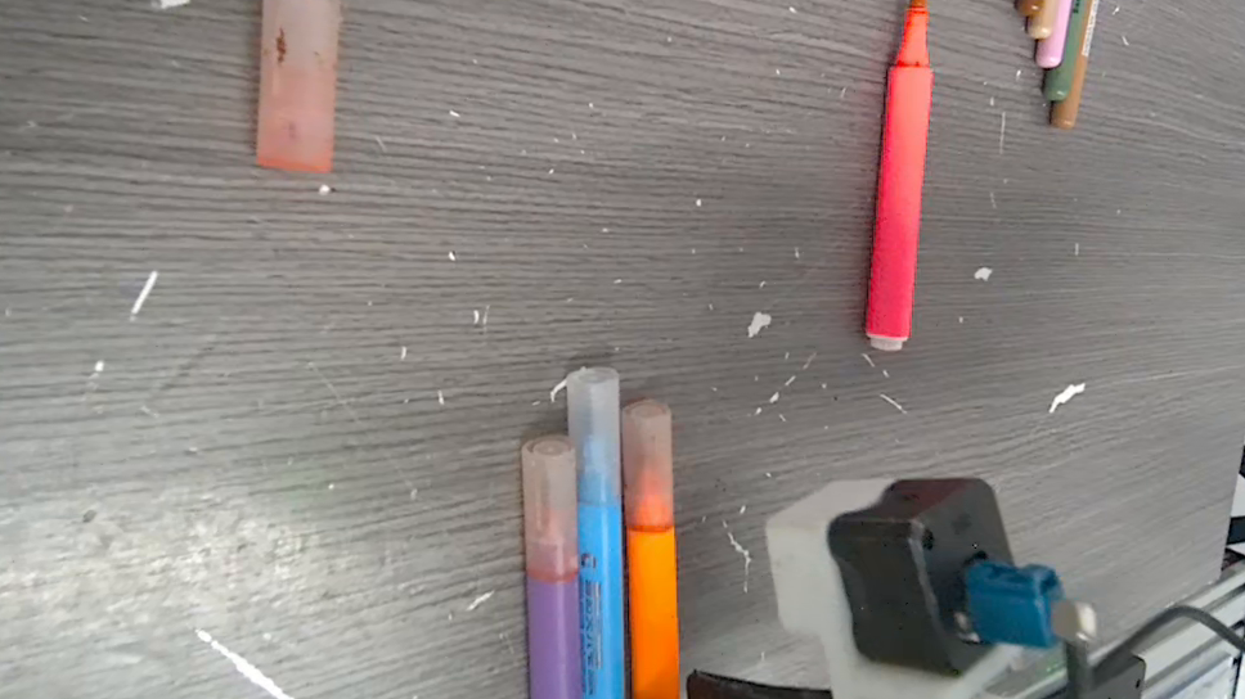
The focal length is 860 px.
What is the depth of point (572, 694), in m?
0.251
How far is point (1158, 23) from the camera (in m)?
0.440
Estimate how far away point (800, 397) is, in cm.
31.5
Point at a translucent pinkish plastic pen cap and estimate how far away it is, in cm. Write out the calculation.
Pixel: (549, 467)
Endpoints: (547, 437), (554, 582)
Span in the image = sqrt((554 - 547)**2 + (582 - 437)**2) = 145 px
Actual span ~ 3.9 cm
Depth = focal length * actual span / span in the image = 860 * 3.9 / 145 = 23.1 cm
